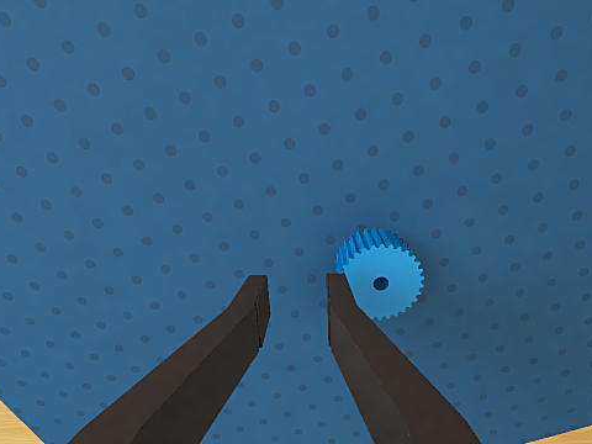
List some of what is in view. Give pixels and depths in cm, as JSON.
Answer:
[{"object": "gear", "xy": [380, 264], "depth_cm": 12.8}]

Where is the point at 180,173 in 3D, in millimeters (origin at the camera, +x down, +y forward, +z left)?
(-22, 141, 52)

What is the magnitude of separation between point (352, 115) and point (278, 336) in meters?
0.122

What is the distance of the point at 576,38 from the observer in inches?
4.39

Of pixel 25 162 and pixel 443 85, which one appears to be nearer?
pixel 443 85

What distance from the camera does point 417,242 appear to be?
0.476 ft

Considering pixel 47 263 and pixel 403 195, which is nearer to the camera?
pixel 403 195

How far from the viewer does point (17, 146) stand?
0.142 metres

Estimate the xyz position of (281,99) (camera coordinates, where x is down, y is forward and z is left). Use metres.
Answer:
(-0.052, 0.128, 0.005)

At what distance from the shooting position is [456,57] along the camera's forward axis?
117mm

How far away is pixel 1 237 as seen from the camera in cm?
15.8

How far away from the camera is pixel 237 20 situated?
11.9cm

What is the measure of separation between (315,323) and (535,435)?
0.171 meters

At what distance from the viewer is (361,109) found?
0.127 meters

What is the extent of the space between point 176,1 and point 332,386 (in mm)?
205

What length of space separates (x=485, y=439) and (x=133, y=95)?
0.281 m

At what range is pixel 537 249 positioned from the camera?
0.466 feet
